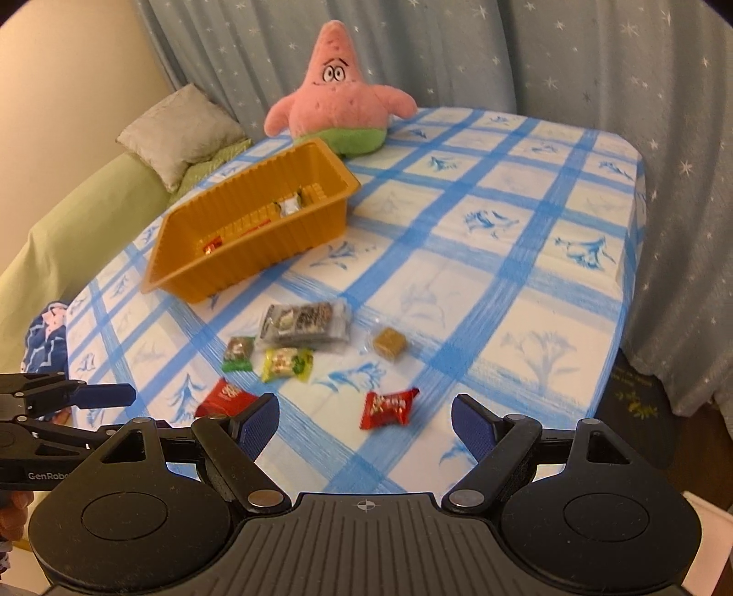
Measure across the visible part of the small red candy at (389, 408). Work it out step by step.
Real size ~ 2.1 cm
Edges: (388, 393), (390, 423)
Size in the image = sqrt((390 - 388)**2 + (423 - 393)**2) = 30 px
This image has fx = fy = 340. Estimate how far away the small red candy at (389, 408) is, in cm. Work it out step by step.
Depth = focal length * real size / size in the image = 340 * 2.1 / 30 = 23.8 cm
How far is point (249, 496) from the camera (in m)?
0.06
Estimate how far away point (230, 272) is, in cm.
37.0
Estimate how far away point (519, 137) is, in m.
0.47
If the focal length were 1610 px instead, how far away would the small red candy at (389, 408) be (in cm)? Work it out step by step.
Depth = focal length * real size / size in the image = 1610 * 2.1 / 30 = 112.7 cm
